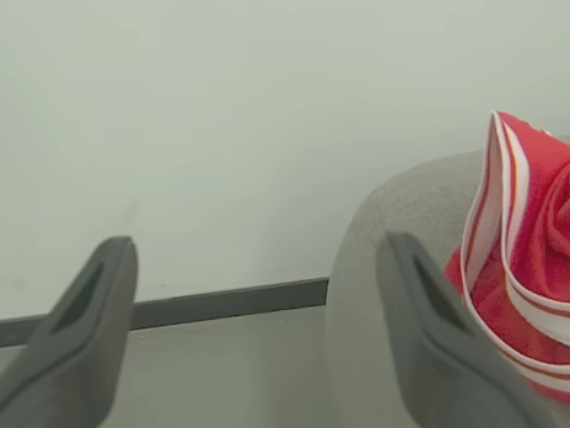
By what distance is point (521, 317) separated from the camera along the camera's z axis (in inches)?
12.18

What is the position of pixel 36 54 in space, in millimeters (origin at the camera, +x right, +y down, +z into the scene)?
(-288, -184, 701)

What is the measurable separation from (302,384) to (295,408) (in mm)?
43

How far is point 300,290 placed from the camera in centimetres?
91.8

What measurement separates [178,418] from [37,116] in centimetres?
42.4

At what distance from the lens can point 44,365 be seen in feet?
0.260

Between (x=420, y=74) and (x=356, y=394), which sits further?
(x=420, y=74)

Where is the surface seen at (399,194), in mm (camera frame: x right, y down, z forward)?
(90, -14, 498)

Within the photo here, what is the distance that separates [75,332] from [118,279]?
14 millimetres

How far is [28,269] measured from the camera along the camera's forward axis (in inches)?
32.89

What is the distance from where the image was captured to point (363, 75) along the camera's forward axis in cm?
76.9

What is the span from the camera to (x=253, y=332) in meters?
0.904

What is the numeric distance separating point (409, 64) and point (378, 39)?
2.01 inches

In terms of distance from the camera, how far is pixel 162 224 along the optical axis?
2.731 ft

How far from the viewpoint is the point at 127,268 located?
0.102 metres

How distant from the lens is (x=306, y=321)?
923mm

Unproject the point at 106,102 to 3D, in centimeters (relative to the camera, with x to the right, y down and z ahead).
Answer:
(-21.8, -13.5, 74.0)

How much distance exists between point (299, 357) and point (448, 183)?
17.85 inches

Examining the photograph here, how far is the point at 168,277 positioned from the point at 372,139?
1.127ft

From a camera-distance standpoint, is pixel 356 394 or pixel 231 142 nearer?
pixel 356 394
